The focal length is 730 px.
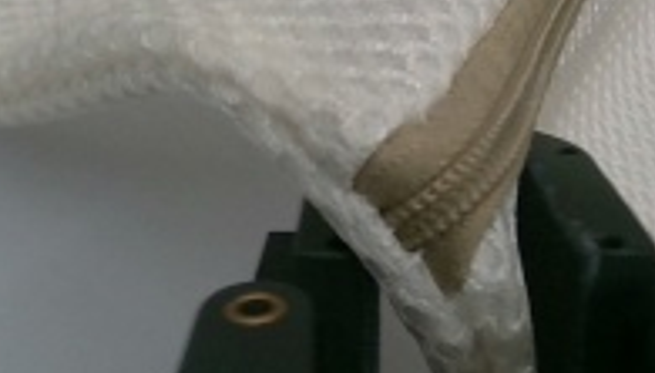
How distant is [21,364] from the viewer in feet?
0.410

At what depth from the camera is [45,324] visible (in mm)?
130

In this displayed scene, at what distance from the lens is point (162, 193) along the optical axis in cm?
14.3

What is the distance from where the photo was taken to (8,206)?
13.9 cm

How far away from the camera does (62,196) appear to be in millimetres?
143

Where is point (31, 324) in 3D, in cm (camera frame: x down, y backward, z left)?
(2.3, -12.9, 5.0)

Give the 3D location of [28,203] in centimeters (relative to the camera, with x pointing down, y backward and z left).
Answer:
(0.3, -14.0, 5.6)

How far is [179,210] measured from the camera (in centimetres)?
14.0

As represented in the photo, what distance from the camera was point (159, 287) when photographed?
13.4 cm

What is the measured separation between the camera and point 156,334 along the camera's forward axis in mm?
129

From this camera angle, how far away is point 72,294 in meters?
0.134

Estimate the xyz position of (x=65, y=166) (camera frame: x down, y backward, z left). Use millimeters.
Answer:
(-4, -144, 50)
